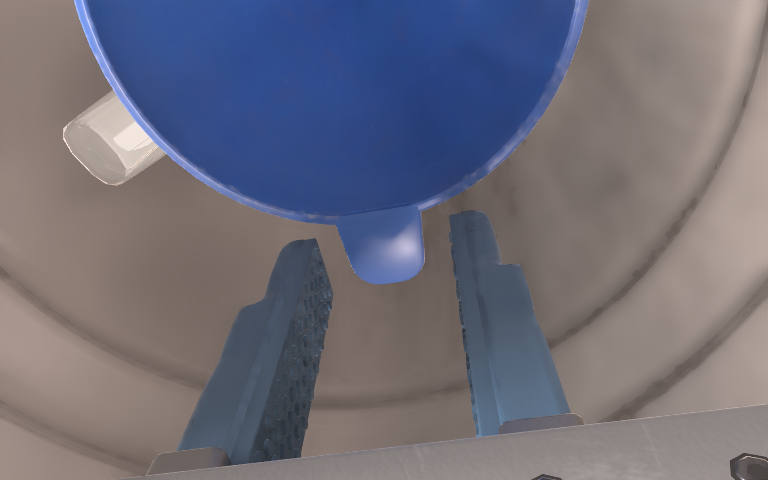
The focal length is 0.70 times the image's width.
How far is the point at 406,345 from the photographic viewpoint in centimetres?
22.2

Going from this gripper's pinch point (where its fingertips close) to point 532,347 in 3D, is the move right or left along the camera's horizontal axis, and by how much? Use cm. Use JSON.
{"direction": "right", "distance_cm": 2.5}

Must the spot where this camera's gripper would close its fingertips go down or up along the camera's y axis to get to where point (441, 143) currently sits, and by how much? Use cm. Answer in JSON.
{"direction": "up", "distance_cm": 3.1}

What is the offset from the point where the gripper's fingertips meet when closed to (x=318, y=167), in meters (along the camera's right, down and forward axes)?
(-0.020, -0.025, 0.003)

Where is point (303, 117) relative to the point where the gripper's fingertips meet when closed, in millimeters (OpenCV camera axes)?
(-25, -41, 9)

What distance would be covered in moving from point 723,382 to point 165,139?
15.1cm

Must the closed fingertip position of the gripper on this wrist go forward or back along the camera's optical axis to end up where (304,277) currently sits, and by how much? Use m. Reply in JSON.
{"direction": "back", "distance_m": 0.020}

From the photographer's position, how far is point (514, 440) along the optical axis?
0.212ft

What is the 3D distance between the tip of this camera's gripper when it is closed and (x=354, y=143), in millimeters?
35

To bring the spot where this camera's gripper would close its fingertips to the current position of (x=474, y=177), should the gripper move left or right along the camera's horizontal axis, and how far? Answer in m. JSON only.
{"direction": "right", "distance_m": 0.022}

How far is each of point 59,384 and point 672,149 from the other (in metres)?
0.208

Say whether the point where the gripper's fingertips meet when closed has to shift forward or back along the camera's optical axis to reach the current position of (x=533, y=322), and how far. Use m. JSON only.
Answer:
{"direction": "back", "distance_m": 0.053}

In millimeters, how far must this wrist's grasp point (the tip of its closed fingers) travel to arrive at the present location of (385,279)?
7

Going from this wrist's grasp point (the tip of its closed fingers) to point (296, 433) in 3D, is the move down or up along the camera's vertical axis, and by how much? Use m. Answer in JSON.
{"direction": "down", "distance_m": 0.035}

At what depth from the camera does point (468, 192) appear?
28.6 centimetres

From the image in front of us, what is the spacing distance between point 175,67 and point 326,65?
47mm

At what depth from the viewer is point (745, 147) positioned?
0.141 m

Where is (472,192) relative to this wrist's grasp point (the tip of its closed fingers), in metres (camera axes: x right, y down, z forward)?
(0.045, -0.029, 0.129)

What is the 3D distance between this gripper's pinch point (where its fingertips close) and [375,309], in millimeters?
93

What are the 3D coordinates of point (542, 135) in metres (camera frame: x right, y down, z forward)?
(0.075, -0.049, 0.257)
